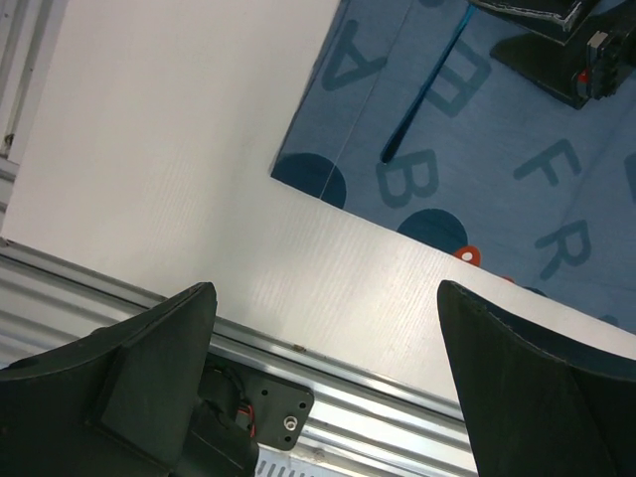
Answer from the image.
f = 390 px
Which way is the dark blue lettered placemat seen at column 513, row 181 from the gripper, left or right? right
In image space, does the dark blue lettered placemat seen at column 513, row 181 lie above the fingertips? yep
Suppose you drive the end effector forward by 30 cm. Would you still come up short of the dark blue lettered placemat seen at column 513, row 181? nope
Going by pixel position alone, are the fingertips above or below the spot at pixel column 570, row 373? above
